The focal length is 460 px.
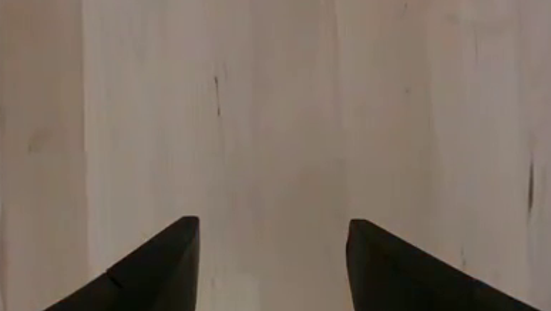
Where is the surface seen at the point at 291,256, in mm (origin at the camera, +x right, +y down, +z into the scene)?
(8, 54, 247)

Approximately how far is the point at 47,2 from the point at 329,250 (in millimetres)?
208

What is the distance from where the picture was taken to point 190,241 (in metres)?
0.091

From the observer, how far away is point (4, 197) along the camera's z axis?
0.791 feet

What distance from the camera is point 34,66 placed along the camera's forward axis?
246 millimetres

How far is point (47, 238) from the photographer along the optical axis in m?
0.241

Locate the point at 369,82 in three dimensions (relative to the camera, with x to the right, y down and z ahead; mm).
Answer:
(50, -39, 254)

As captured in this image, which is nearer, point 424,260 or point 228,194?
point 424,260

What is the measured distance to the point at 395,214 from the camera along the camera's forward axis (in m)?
0.252

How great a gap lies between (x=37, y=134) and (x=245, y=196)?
0.120m

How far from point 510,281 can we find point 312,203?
0.113 m

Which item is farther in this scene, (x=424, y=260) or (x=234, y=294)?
(x=234, y=294)

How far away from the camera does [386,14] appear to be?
25.7cm

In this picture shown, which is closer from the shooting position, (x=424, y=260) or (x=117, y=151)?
(x=424, y=260)

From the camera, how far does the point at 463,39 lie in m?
0.258

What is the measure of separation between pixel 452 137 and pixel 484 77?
0.037 metres

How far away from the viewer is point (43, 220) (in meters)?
0.242

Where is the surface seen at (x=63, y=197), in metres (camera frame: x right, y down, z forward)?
(-0.117, 0.023, 0.243)

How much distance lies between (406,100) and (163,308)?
0.210 meters

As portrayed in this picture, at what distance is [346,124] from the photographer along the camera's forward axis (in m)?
0.252

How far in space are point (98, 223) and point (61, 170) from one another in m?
0.036
